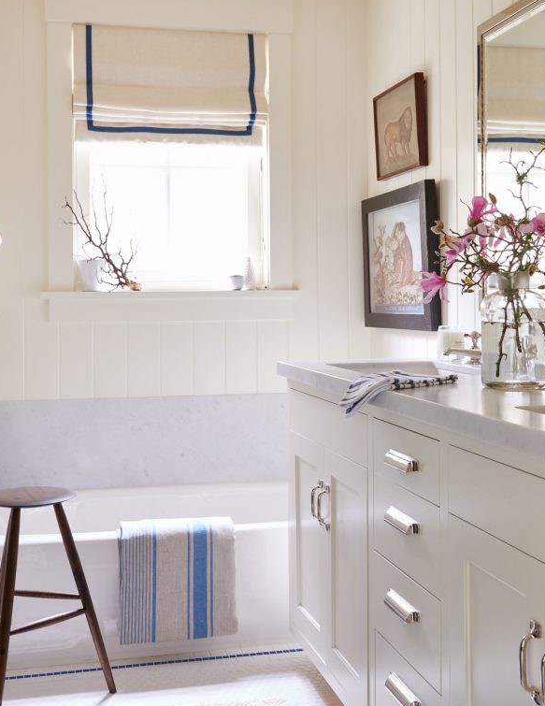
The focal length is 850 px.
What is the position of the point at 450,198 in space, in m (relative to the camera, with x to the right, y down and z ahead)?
(0.59, -0.51, 2.80)

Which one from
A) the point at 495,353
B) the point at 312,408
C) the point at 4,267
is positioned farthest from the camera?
the point at 4,267

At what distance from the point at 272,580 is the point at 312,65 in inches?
80.1

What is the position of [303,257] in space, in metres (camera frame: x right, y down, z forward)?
(0.13, -0.39, 3.49)

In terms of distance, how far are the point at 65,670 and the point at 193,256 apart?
1616 mm

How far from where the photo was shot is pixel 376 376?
1.87m

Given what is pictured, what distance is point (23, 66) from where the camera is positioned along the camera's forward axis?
321cm

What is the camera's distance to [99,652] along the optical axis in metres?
2.52

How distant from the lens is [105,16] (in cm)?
324

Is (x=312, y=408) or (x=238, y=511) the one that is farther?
(x=238, y=511)

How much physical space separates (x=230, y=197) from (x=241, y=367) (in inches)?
27.6

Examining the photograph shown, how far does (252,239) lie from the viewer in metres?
3.50

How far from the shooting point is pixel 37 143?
3.24m

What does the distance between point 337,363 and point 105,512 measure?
1201mm

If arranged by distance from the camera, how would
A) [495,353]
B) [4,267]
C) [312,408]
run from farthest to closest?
[4,267], [312,408], [495,353]

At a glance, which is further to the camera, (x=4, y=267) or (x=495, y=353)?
(x=4, y=267)

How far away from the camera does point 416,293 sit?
304cm

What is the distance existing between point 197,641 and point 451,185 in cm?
171

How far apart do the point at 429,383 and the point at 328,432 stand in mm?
462

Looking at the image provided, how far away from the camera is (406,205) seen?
3078 mm

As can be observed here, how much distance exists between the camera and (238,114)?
3389mm

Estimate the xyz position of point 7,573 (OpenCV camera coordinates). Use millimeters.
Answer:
(-747, 620, 2410)

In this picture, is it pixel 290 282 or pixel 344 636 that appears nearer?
pixel 344 636
